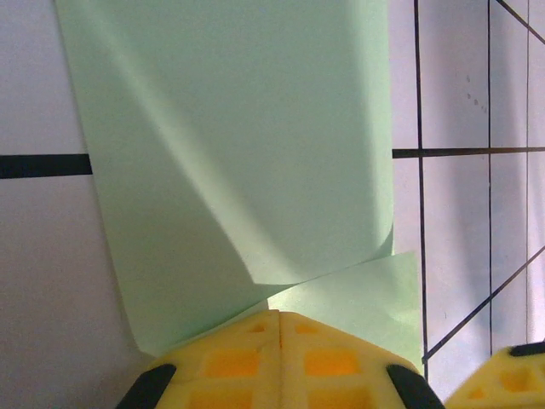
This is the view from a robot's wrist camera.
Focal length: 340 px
Can you tell me whether the spot at pixel 519,292 or the spot at pixel 503,396 is closer to the camera?
[A] the spot at pixel 503,396
[B] the spot at pixel 519,292
A
Calculate the distance from the spot at pixel 238,255 to the spot at pixel 509,149.
[A] 107.3 centimetres
[B] 25.4 centimetres
[C] 41.1 centimetres
[D] 66.4 centimetres
B
Camera-to-spot at pixel 183,168 range?
[A] 7.8 centimetres
[B] 4.4 centimetres
A
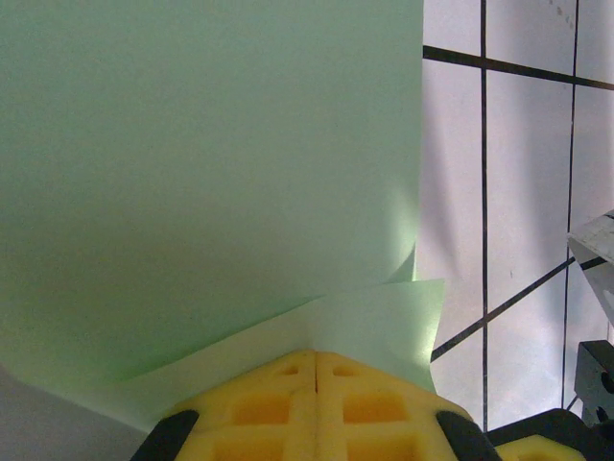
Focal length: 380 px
Can you tell me whether the spot at pixel 90,152 or the spot at pixel 280,108 is closer to the camera?
[A] the spot at pixel 280,108
[B] the spot at pixel 90,152
B
Calculate the distance from the spot at pixel 90,152 to the spot at pixel 201,267.
[A] 2.8 centimetres
[B] 4.7 centimetres
A
Camera-to-spot at pixel 160,203 range?
[A] 11.1 centimetres
[B] 6.9 centimetres
B
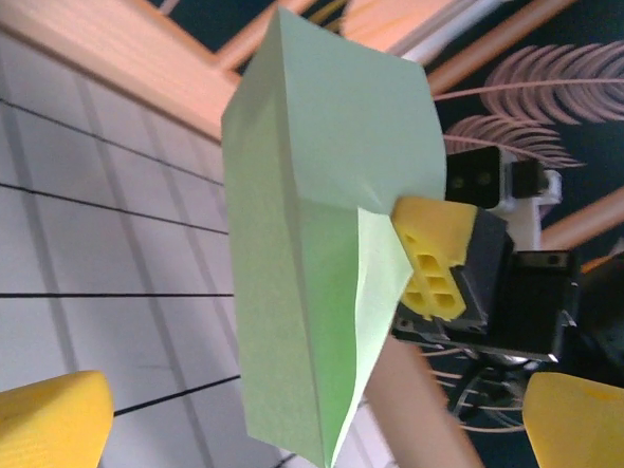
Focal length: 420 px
Can you tell me whether the spot at pixel 287,79 or the spot at pixel 228,464 is closer to the camera?
[A] the spot at pixel 287,79
[B] the spot at pixel 228,464
A
Calculate the distance from the spot at pixel 0,447 to the spot at pixel 287,79.
[A] 16.7 centimetres
[B] 11.2 centimetres
[C] 24.9 centimetres
[D] 37.3 centimetres
A
Camera-to-spot at pixel 0,447 range?
[A] 1.6 centimetres
[B] 6.2 centimetres
[C] 3.2 centimetres
[D] 12.2 centimetres
B
